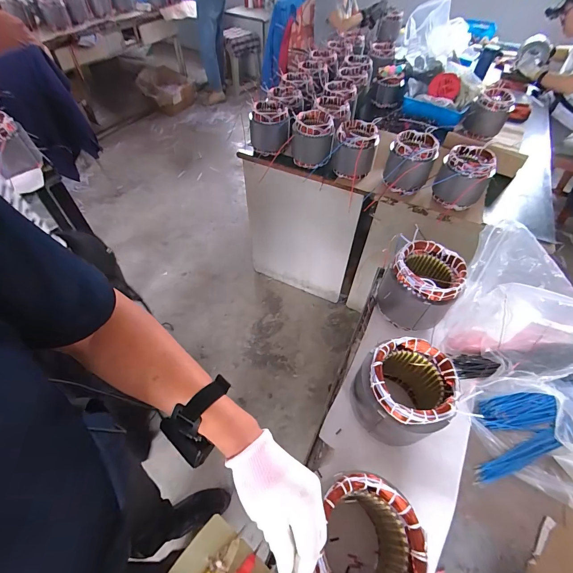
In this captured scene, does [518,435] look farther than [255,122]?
No

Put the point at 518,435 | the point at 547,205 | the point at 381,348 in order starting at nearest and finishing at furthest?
the point at 381,348, the point at 518,435, the point at 547,205

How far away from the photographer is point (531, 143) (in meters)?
1.712

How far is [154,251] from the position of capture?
2.146 meters

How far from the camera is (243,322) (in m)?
1.673

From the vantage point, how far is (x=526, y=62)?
1986 millimetres

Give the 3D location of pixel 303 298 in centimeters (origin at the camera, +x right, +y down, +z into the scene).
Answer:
(9.9, 7.3, 183.3)

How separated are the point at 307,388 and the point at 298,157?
105.6cm

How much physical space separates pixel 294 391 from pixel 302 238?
760 mm

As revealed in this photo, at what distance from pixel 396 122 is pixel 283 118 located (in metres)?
0.620

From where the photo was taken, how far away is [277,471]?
1.080 ft

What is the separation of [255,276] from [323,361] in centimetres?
65.5

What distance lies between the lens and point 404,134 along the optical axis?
1.137 meters

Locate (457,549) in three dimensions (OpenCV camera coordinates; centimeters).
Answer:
(27.5, 42.3, 49.9)

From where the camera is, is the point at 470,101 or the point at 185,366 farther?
the point at 470,101

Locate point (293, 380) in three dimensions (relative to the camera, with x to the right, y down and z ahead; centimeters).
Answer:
(3.6, 46.5, 153.6)

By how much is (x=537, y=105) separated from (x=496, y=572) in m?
2.503

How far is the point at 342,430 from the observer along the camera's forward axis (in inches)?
23.45

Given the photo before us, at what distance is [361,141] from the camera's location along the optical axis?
3.607 ft

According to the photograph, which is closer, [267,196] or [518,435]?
[518,435]

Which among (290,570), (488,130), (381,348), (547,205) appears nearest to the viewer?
(290,570)

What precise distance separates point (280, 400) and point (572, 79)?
2493mm

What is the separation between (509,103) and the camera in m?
1.368
